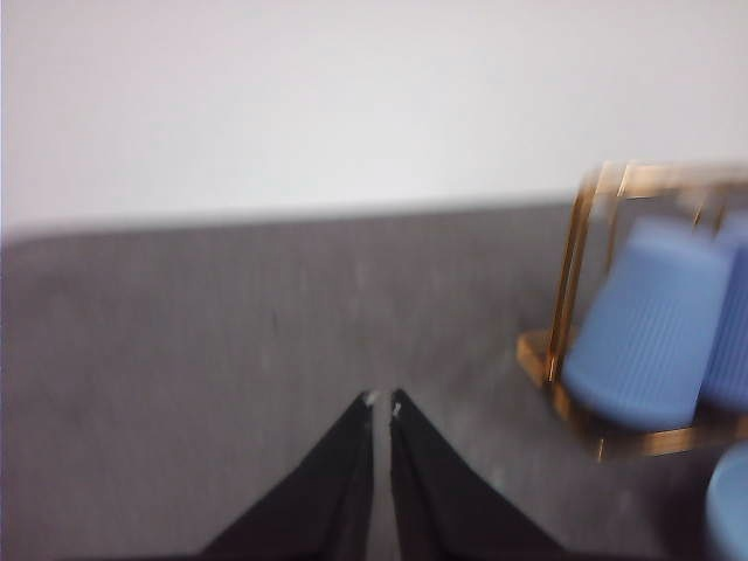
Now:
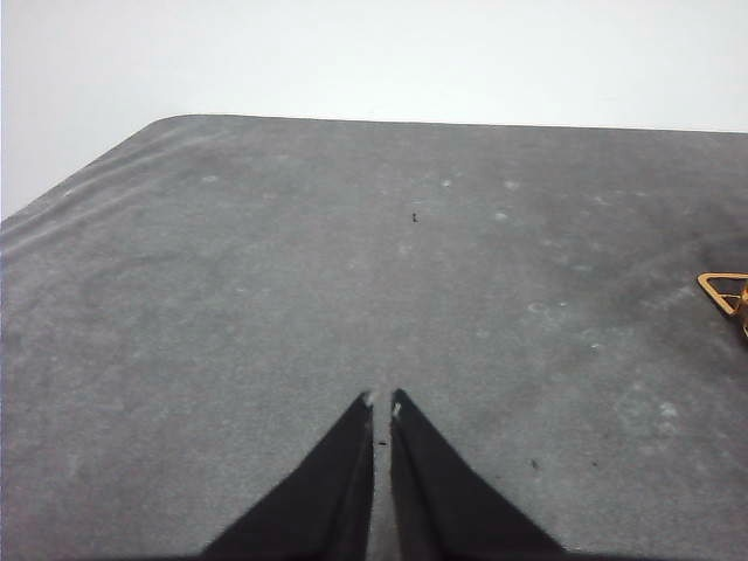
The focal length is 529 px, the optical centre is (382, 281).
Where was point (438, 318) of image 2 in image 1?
[305, 428]
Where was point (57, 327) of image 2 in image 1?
out of view
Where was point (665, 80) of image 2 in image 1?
[477, 164]
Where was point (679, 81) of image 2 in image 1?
[489, 164]
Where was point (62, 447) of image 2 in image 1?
out of view
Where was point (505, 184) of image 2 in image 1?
[355, 277]
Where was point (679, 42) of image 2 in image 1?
[483, 133]
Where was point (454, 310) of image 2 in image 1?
[318, 417]
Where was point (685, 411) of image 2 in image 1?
[512, 478]
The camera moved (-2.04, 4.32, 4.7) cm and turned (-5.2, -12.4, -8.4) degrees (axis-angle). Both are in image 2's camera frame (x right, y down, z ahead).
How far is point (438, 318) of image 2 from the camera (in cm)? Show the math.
In image 1: (305, 428)
Lens distortion: small
Without the rotation = (305, 428) rotated by (5.2, 12.4, 8.4) degrees = (404, 372)
Parallax in y = 372 - 318 = 54 px
Pixels from centre = 372 - 281 = 91 px
Depth = (focal length * move down - pixels from centre * move ahead) / parallax = (529 * 4.32 - 91 * 4.7) / 54 = (2285.28 - 427.7) / 54 = 1857.58 / 54 = 34.4 cm
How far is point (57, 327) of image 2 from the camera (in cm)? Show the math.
In image 1: out of view, so can't triangulate
Depth by eye ≈ 33.4 cm
